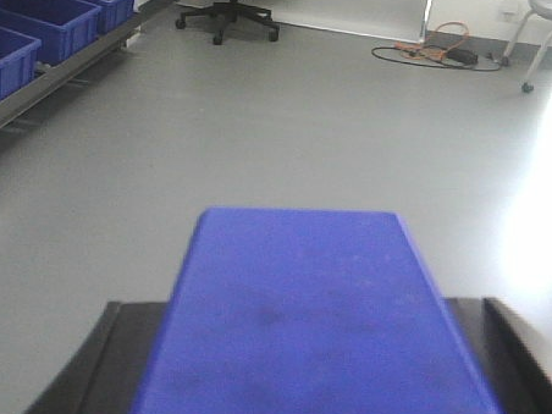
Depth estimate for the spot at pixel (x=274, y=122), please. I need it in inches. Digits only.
100.5
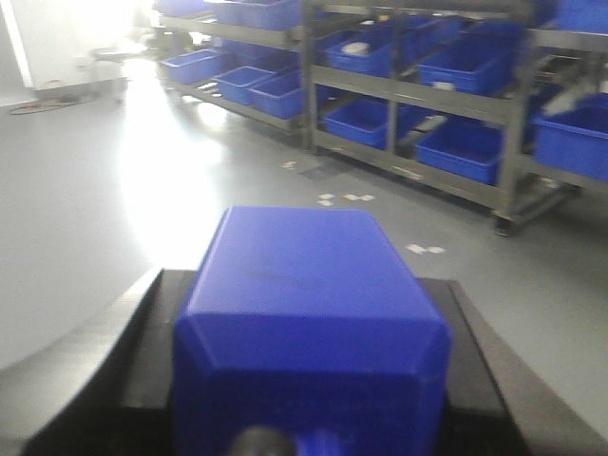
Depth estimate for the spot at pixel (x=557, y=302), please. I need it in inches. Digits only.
64.7
